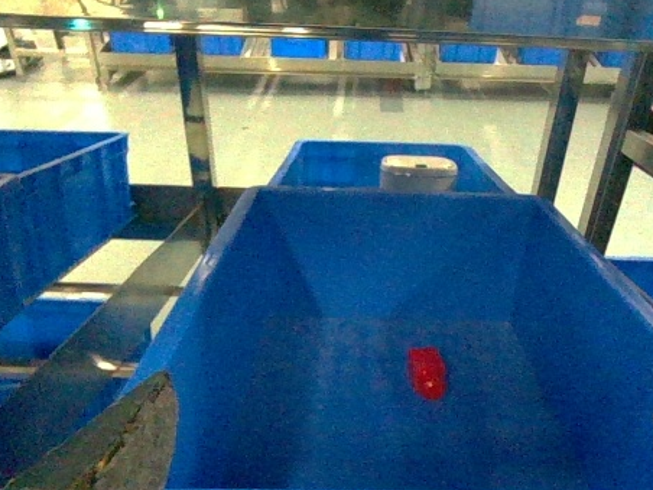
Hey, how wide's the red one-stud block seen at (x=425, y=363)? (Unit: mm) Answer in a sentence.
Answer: To fit around the red one-stud block seen at (x=425, y=363), the fingers should spread 38 mm.
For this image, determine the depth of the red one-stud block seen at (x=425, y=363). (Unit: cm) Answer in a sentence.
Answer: From the lens, the red one-stud block seen at (x=425, y=363) is about 60 cm away.
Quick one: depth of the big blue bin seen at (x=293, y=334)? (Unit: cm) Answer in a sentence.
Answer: Seen from the camera, the big blue bin seen at (x=293, y=334) lies at a depth of 70 cm.
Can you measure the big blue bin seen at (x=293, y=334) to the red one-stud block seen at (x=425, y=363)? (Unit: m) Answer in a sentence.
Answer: A straight line from the big blue bin seen at (x=293, y=334) to the red one-stud block seen at (x=425, y=363) would be 0.18 m long.
